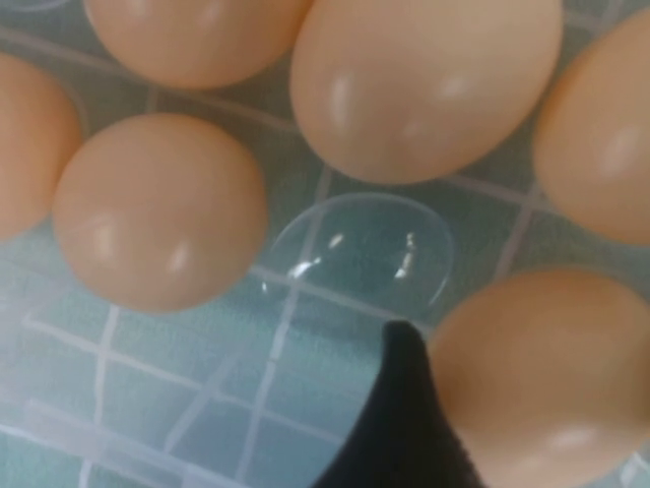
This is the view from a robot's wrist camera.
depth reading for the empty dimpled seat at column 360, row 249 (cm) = 15.4
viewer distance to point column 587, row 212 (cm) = 11.1
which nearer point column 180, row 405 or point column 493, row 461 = point column 493, row 461
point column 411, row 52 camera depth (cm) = 9.9
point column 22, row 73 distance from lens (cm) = 13.4
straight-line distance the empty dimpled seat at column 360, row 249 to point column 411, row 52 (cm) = 6.4
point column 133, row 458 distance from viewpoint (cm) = 19.2
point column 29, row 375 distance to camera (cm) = 19.1
